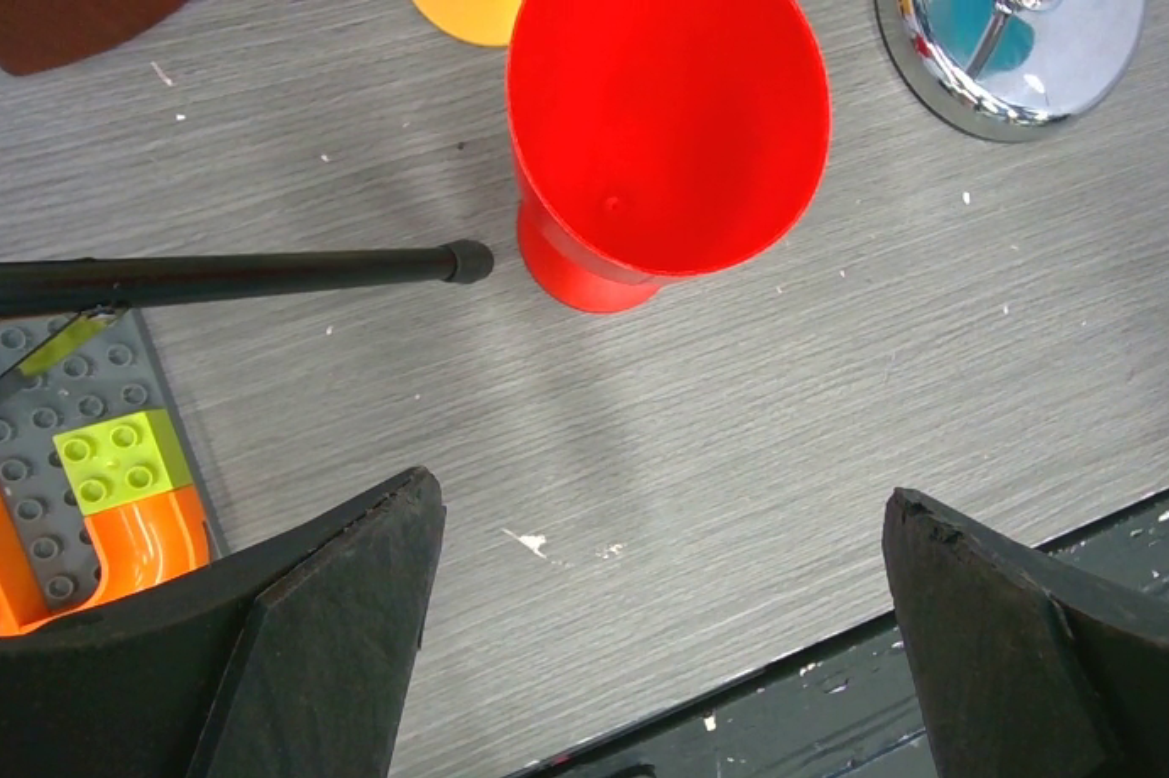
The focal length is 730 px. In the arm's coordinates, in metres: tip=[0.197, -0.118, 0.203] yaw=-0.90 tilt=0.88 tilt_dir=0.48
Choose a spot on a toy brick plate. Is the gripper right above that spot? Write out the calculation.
Toy brick plate: at (104, 384)
Where the gripper would land: (577, 442)
Error right in the picture ≈ -0.187 m
Error up in the picture ≈ 0.026 m
Picture right, in the arm's axes = (cos(yaw), sin(yaw)) = (cos(-0.90), sin(-0.90)) = (0.622, -0.783)
Picture up, in the arm's axes = (-sin(yaw), cos(yaw)) = (0.783, 0.622)
Move = error right × picture right + error up × picture up = -0.187 × (0.622, -0.783) + 0.026 × (0.783, 0.622) = (-0.096, 0.163) m
Goal = tip + move = (0.197, -0.118) + (-0.096, 0.163) = (0.101, 0.045) m
Length of the move = √((-0.096)² + 0.163²) = 0.189 m
Lined up (within 0.02 m)? 0.189 ≥ 0.02, so no
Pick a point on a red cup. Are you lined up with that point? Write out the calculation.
Red cup: at (667, 93)
Where the gripper would land: (577, 442)
Error right in the picture ≈ 0.018 m
Error up in the picture ≈ 0.118 m
Picture right, in the arm's axes = (cos(yaw), sin(yaw)) = (cos(-0.90), sin(-0.90)) = (0.622, -0.783)
Picture up, in the arm's axes = (-sin(yaw), cos(yaw)) = (0.783, 0.622)
Move = error right × picture right + error up × picture up = 0.018 × (0.622, -0.783) + 0.118 × (0.783, 0.622) = (0.104, 0.059) m
Goal = tip + move = (0.197, -0.118) + (0.104, 0.059) = (0.301, -0.059) m
Length of the move = √(0.104² + 0.059²) = 0.120 m
Lined up (within 0.02 m)? 0.120 ≥ 0.02, so no
